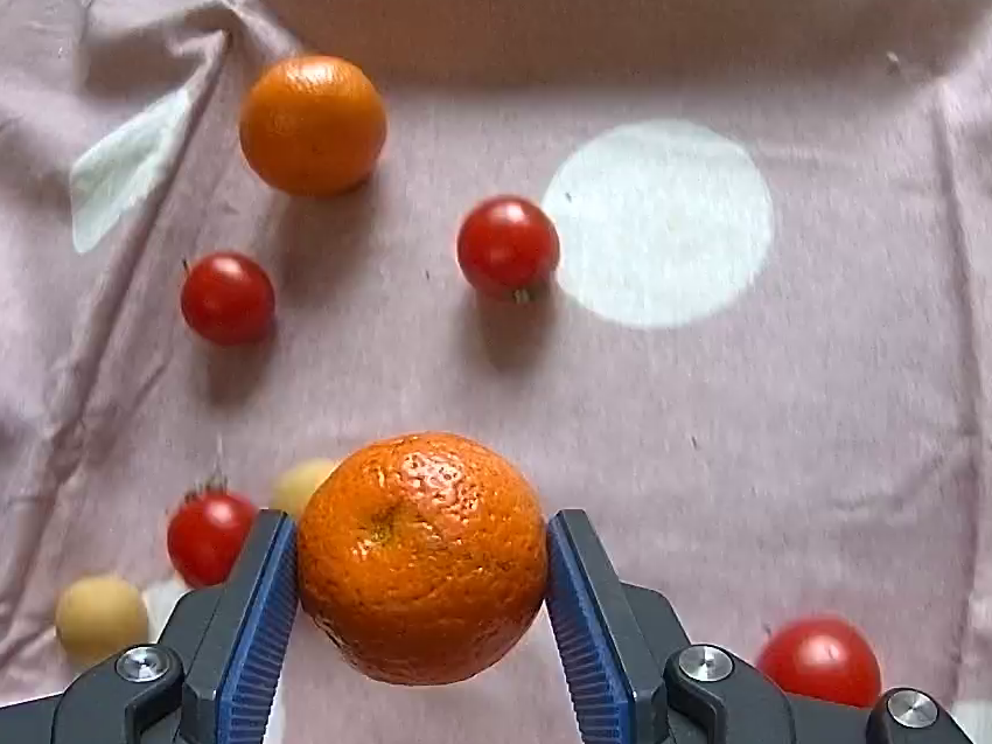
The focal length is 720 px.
The small orange at column 313, row 124 is approximately 5 cm in width.
